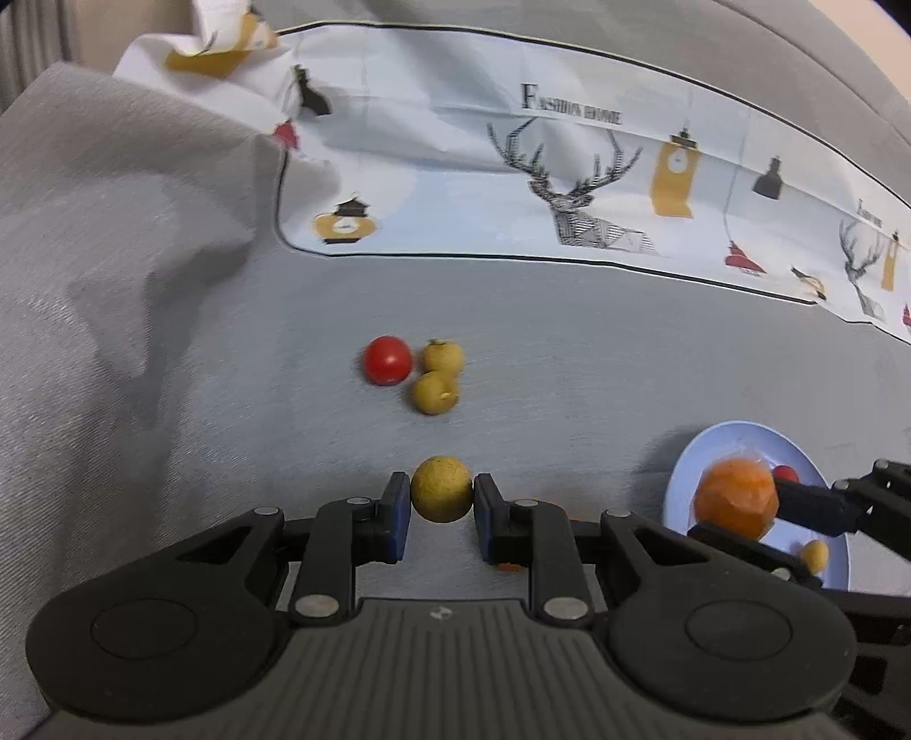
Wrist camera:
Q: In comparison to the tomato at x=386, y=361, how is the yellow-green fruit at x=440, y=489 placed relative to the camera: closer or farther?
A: closer
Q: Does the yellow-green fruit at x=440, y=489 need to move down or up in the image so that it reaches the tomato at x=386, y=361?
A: up
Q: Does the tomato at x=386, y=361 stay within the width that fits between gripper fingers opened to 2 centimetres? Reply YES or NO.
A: NO
